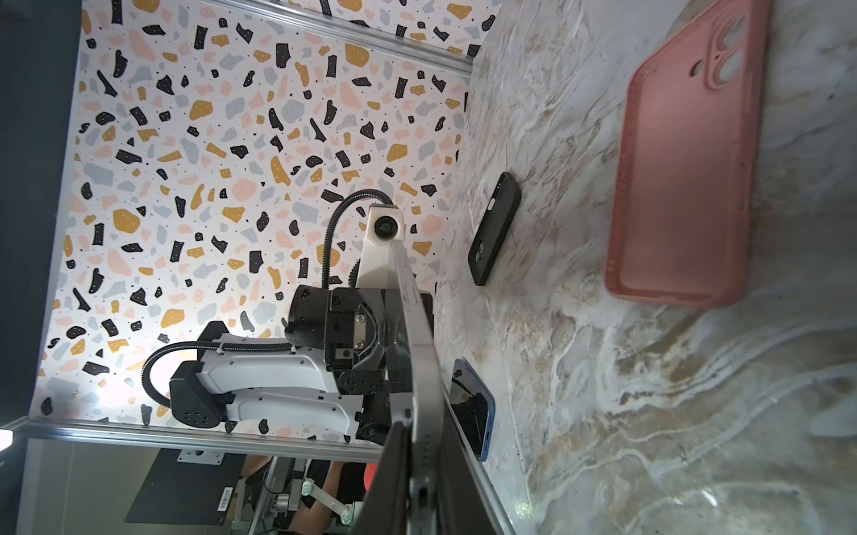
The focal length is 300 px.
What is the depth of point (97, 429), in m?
0.75
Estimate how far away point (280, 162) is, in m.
0.79
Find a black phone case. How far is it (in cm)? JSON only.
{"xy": [504, 201], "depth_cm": 41.2}
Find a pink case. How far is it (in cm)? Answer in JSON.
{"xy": [680, 227], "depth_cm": 16.7}
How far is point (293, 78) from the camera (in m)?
0.78
